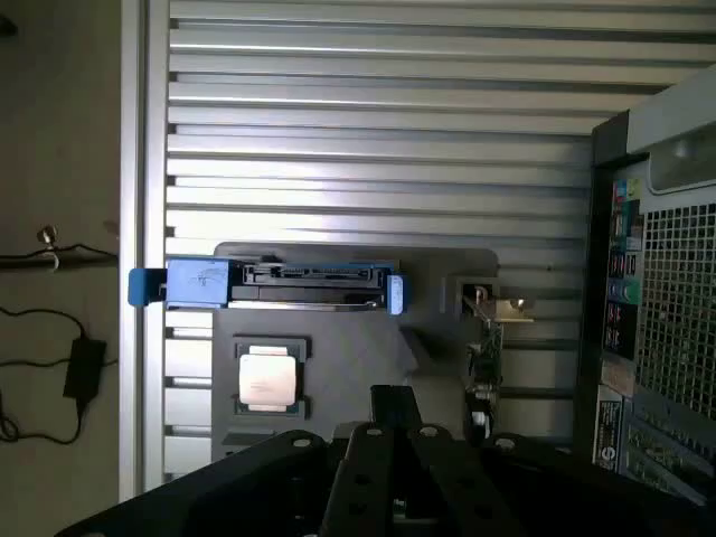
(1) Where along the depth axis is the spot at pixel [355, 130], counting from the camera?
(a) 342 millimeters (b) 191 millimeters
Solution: a
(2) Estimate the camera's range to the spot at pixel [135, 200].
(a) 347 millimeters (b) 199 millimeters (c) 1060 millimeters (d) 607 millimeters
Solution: a
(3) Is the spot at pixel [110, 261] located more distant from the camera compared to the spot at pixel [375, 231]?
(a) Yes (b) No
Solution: a
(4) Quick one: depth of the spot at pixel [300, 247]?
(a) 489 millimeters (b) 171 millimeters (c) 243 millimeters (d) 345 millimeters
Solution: d
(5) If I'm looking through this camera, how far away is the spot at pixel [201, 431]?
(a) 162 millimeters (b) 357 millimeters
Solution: b
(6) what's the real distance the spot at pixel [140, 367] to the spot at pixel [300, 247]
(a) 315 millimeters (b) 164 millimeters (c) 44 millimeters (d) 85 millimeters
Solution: b
